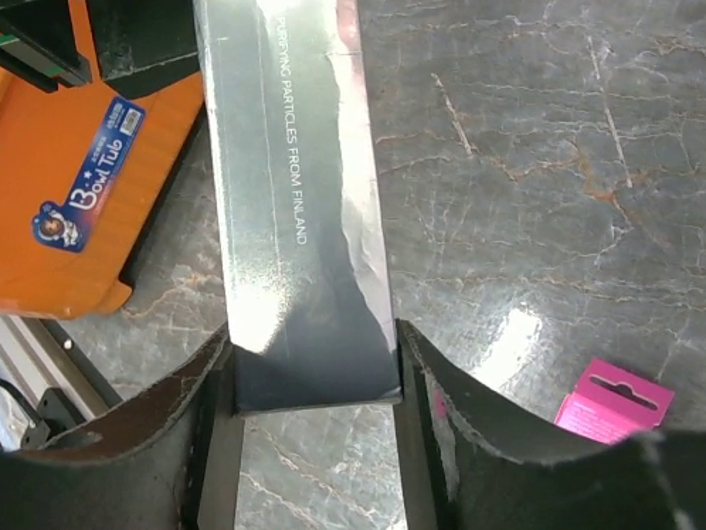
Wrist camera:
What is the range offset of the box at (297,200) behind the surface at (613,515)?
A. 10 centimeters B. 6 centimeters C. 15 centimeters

A

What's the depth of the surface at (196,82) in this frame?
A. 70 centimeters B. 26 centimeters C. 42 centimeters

C

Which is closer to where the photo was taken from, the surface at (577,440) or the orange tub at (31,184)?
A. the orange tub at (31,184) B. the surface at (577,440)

B

